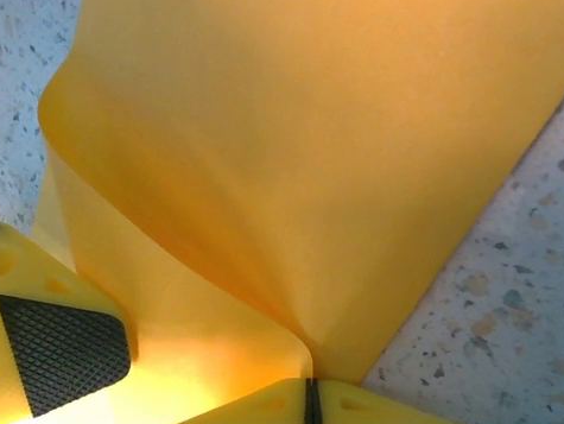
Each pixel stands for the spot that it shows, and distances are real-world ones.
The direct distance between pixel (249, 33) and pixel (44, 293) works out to 6.0cm.
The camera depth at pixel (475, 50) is 6.6cm.
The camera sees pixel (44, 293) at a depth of 8.6cm.
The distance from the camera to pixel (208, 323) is 10.0cm.
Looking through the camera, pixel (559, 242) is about 6.5cm away.
